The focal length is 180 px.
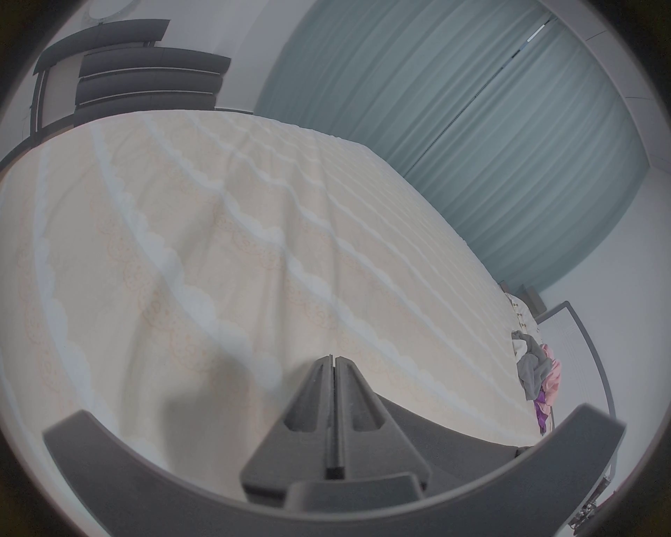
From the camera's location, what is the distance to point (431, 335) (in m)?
0.20

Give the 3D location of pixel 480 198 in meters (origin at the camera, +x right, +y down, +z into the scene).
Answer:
(1.102, -0.533, 1.094)

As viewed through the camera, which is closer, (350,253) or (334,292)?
(334,292)

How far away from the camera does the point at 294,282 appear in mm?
135

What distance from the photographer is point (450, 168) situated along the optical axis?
42.87 inches

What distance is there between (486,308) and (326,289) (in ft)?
1.84

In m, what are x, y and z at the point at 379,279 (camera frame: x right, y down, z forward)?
(0.051, 0.012, 0.203)

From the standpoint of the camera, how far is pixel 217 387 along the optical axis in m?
0.07

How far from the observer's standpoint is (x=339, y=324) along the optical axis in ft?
0.45

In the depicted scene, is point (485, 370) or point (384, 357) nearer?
point (384, 357)

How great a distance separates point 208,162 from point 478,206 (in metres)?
1.62

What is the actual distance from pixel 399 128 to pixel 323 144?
103.9cm

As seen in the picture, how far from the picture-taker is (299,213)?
0.631 ft

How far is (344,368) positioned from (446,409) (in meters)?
0.16

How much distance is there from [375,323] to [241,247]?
130 millimetres

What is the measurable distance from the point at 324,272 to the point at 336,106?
1.64m

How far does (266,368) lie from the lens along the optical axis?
8.9 cm

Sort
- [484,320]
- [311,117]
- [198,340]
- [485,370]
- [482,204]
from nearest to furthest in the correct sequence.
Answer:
[198,340]
[485,370]
[484,320]
[482,204]
[311,117]

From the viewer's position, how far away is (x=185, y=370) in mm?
66

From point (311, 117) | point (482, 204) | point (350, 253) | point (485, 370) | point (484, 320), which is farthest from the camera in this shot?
point (311, 117)

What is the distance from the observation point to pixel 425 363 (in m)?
0.17

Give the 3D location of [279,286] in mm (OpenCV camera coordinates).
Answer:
(-39, 12, 124)
